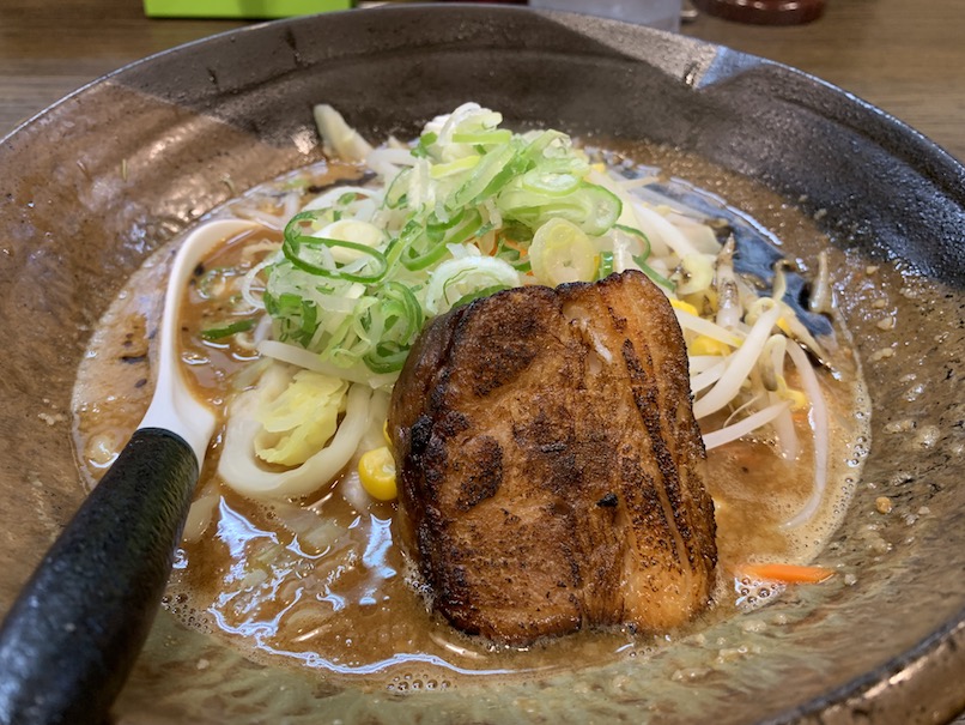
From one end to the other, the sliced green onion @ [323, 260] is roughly 3 centimetres.
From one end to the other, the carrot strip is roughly 2 centimetres.
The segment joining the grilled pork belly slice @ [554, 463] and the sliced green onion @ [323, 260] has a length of 9 centimetres.
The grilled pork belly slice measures 7 centimetres across.
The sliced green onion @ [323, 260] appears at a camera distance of 25 centimetres.
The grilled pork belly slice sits 20 centimetres from the camera.
